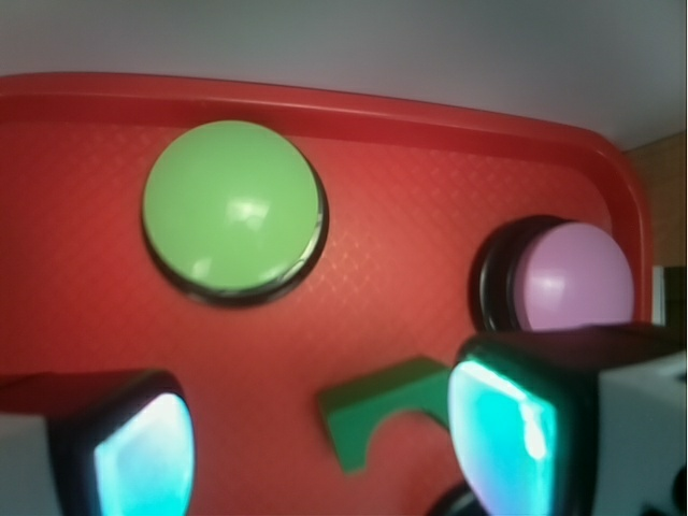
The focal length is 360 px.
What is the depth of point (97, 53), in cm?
14.0
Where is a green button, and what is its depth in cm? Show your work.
Position in the image: (234, 204)
Edges: (234, 122), (234, 297)
Apparent size = 297 - 122 = 175 px
True size ~ 7.2 cm
Depth = focal length * true size / apparent size = 360 * 7.2 / 175 = 14.8 cm
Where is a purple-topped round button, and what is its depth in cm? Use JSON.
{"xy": [574, 278], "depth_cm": 16.4}
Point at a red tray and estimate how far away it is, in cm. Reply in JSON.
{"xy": [421, 177], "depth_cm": 19.1}
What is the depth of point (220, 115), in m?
0.168
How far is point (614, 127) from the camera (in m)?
0.188
